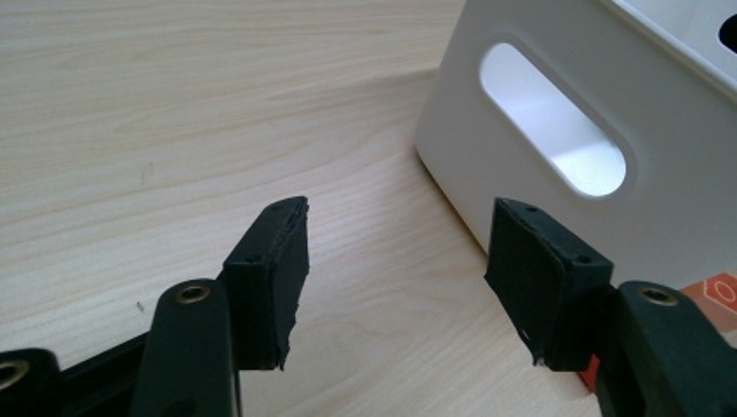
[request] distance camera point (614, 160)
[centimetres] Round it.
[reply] 32 centimetres.
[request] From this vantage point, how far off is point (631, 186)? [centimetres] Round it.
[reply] 14 centimetres.
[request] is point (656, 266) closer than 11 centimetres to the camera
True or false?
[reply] False.
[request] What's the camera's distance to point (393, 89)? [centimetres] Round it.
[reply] 31 centimetres.
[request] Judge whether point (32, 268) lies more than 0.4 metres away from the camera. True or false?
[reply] False.
